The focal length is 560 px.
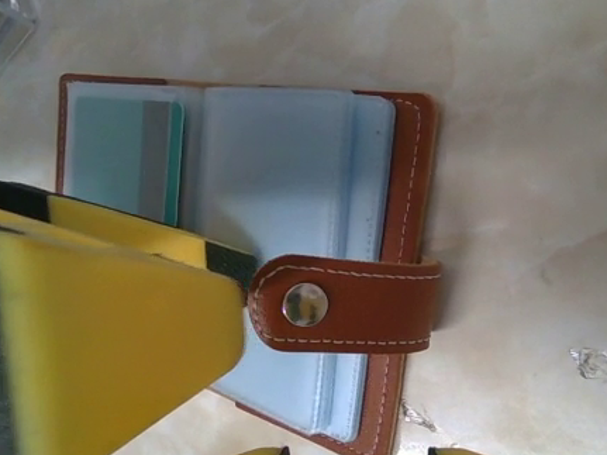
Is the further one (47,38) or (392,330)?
(47,38)

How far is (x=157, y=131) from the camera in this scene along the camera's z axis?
191 mm

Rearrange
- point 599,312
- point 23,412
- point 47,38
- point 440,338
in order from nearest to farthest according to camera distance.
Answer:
point 23,412
point 599,312
point 440,338
point 47,38

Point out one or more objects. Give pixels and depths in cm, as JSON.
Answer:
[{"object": "teal card", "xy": [120, 155], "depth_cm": 20.4}]

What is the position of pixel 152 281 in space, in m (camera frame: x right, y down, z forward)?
(-0.022, 0.008, 0.083)

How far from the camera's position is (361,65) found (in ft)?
0.504

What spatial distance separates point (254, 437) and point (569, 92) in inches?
5.62

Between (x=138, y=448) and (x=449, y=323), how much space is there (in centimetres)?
15.2

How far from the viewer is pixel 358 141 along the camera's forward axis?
0.475 feet

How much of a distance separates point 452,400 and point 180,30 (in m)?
0.151

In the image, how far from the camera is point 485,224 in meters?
0.133

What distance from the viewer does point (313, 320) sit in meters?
0.114

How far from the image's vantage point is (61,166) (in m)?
0.246

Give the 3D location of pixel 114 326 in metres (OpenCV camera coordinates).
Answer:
(-0.026, 0.014, 0.078)

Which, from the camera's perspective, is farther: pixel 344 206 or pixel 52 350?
pixel 344 206

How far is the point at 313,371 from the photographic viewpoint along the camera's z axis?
0.154m

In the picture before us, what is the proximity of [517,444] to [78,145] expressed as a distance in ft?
0.609

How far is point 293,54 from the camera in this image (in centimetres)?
16.8
